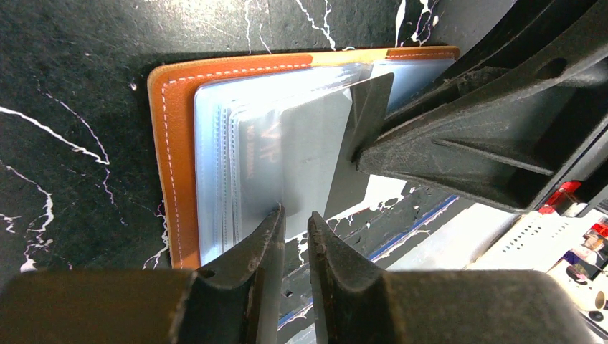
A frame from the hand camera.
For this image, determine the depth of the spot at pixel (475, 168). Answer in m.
It's 0.144 m away.
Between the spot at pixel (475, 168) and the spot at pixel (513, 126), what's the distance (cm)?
Roughly 2.4 cm.
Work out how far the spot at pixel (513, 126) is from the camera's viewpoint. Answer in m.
I'd estimate 0.129 m.
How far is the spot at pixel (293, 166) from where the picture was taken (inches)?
The depth is 5.4 in.
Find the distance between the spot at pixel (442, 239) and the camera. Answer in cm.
About 42.3 cm from the camera.
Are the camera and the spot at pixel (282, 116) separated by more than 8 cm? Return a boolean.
true
